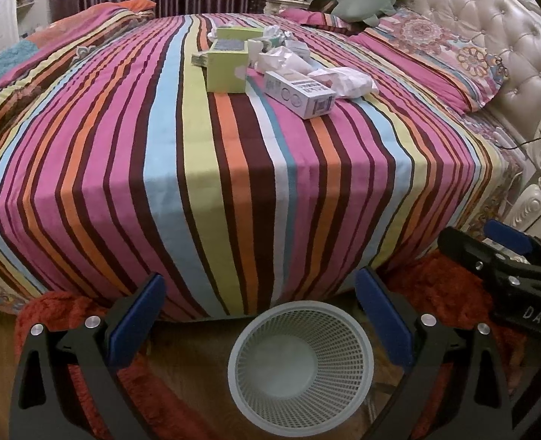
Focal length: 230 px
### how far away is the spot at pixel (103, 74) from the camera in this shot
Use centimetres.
Around 28.4 cm.

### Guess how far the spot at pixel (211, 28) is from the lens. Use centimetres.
I'd estimate 55.8 cm.

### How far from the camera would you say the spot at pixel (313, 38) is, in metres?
I'd say 0.601 m.

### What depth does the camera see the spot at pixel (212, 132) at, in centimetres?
Roughly 20.9 cm from the viewpoint.

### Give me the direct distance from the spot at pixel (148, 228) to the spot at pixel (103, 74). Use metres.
About 0.356 m, straight-line.

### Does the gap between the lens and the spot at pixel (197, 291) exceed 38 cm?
nope

